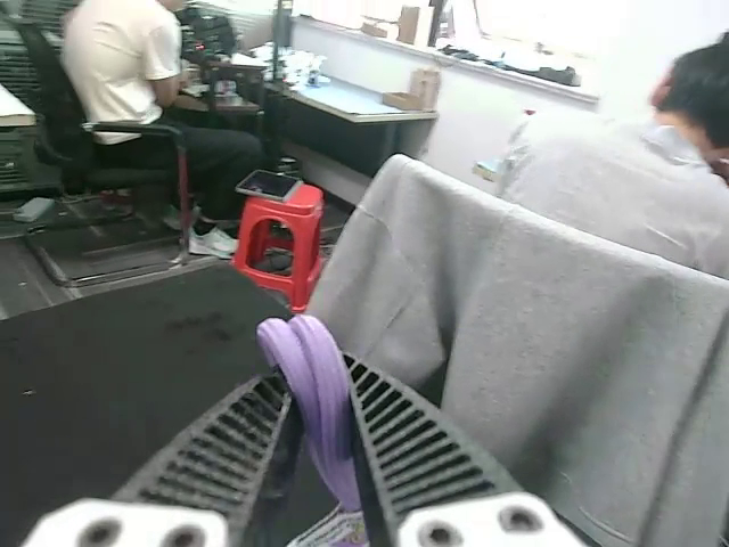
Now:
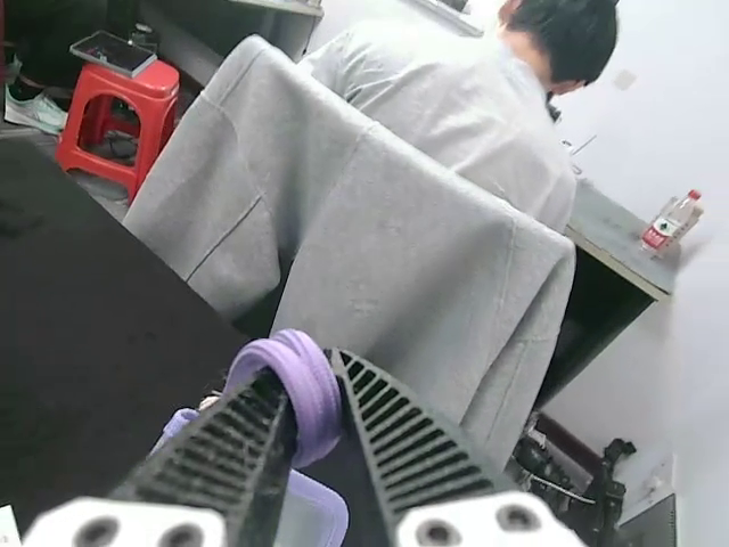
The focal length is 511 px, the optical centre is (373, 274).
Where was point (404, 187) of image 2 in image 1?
[552, 256]
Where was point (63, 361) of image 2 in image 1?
hidden
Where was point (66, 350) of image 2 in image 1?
hidden
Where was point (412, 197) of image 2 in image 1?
[562, 264]
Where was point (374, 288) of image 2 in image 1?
[537, 355]
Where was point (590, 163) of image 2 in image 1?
out of view
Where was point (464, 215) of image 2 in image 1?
[618, 274]
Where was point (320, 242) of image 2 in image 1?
[478, 317]
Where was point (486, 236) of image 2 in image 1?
[646, 291]
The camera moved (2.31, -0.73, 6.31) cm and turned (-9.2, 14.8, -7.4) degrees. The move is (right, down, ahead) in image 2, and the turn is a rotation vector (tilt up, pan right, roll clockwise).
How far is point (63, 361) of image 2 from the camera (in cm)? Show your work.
In image 1: hidden, so can't triangulate
Depth by eye ≈ 42.4 cm
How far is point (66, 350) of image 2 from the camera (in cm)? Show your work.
In image 1: hidden, so can't triangulate
Depth by eye ≈ 43.3 cm
